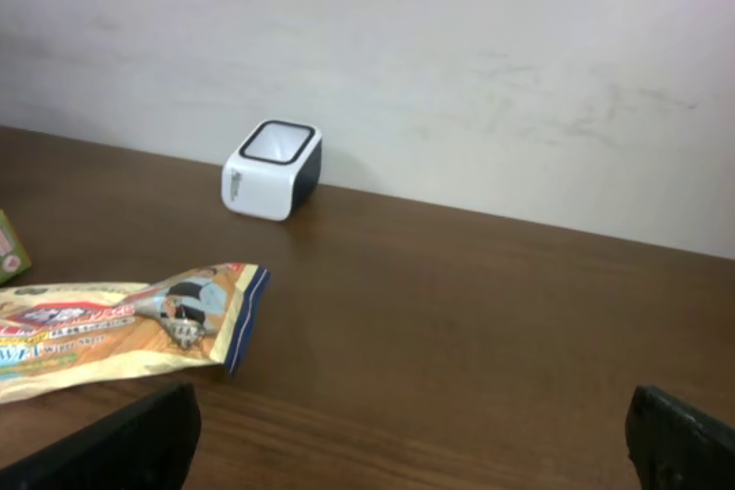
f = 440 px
> For the yellow snack bag at pixel <68, 334>, what's the left/right correction for the gripper, in m? No need to be exact.
0.23 m left.
> Depth of the yellow snack bag at pixel <68, 334> from the viewer, in m? No need to be exact.
0.29 m.
